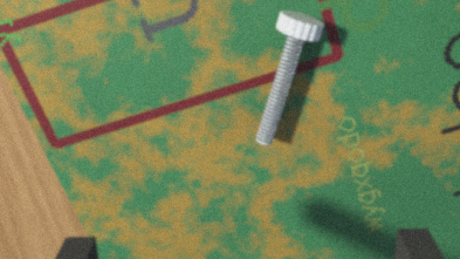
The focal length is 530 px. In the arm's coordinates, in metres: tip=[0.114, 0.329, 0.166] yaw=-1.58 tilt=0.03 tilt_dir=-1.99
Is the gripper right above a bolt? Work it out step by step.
Bolt: at (296, 33)
Spot straight below the gripper: (238, 122)
Error right in the picture ≈ 0.019 m
Error up in the picture ≈ 0.035 m
Picture right, in the arm's axes = (cos(yaw), sin(yaw)) = (cos(-1.58), sin(-1.58)) = (-0.009, -1.000)
Picture up, in the arm's axes = (-sin(yaw), cos(yaw)) = (1.000, -0.009)
Move = error right * picture right + error up * picture up = 0.019 * (-0.009, -1.000) + 0.035 * (1.000, -0.009) = (0.035, -0.019) m
New position = tip + move = (0.114, 0.329) + (0.035, -0.019) = (0.149, 0.310) m
Length of the move = sqrt(0.035^2 + (-0.019)^2) = 0.040 m
Lined up (within 0.02 m)? 0.040 >= 0.02, so no
